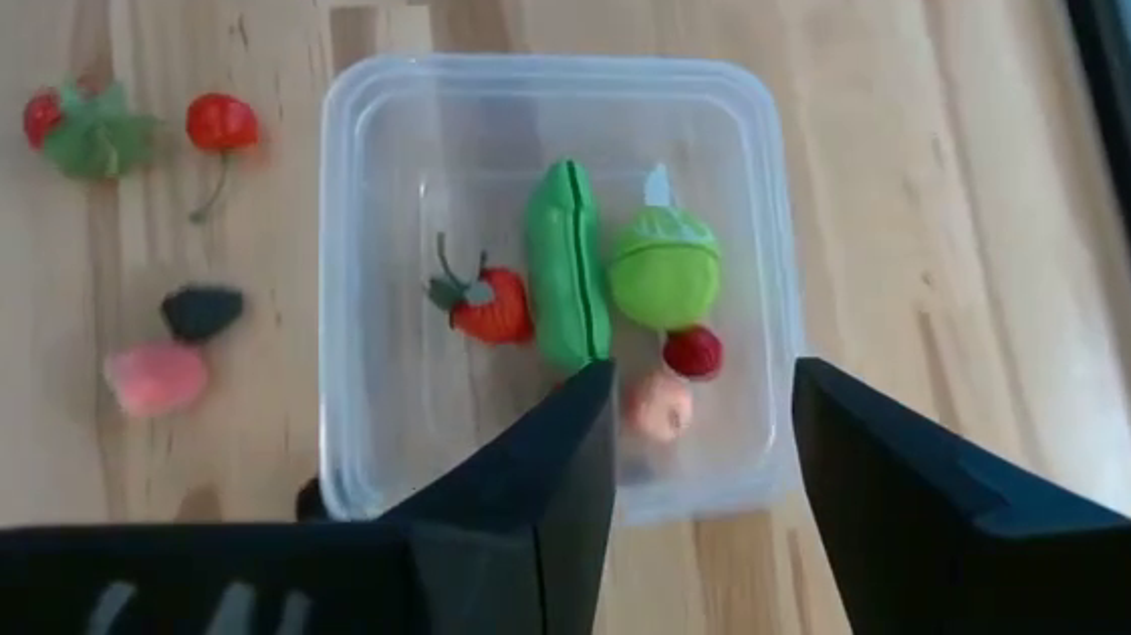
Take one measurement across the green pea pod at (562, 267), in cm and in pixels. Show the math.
Actual span ≈ 3.1 cm
Edge pixels: (526, 272), (600, 263)
Apparent span = √((600 − 526)² + (272 − 263)²) = 75 px
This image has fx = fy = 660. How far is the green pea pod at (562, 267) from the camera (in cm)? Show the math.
Distance from the camera = focal length × actual span ÷ apparent span = 660 × 3.1 ÷ 75 = 27.3 cm
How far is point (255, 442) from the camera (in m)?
0.262
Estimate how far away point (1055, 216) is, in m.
0.363
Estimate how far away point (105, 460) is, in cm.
25.1
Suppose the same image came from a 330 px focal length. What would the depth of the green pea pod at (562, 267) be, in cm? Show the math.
Distance from the camera = focal length × actual span ÷ apparent span = 330 × 3.1 ÷ 75 = 13.6 cm
